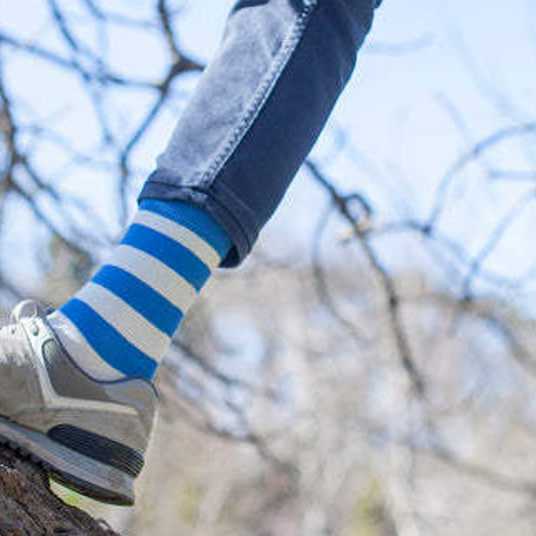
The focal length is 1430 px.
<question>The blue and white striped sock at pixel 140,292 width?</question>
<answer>7.9 centimetres</answer>
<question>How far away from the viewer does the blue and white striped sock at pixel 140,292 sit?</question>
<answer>115.9 centimetres</answer>
